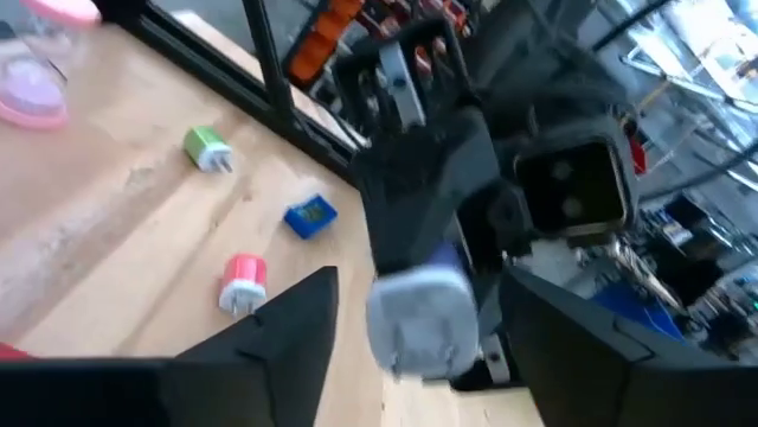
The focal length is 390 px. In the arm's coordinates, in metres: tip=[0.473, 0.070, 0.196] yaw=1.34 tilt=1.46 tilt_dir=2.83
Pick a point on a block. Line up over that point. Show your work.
Block: pixel (417, 319)
Where the gripper would land: (423, 284)
Offset right in the picture: about 0.002 m
Offset up in the picture: about -0.009 m
Picture right, in the arm's axes = (cos(yaw), sin(yaw)) = (cos(1.34), sin(1.34)) = (0.229, 0.973)
Picture up, in the arm's axes = (-sin(yaw), cos(yaw)) = (-0.973, 0.229)
Move = offset right * picture right + offset up * picture up = 0.002 * (0.229, 0.973) + (-0.009) * (-0.973, 0.229) = (0.009, 0.000) m
New position = tip + move = (0.473, 0.070) + (0.009, 0.000) = (0.482, 0.070) m
Distance to move = sqrt(0.009^2 + 0.000^2) = 0.009 m
Lined up before the move (within 0.02 m)? 0.009 < 0.02, so yes
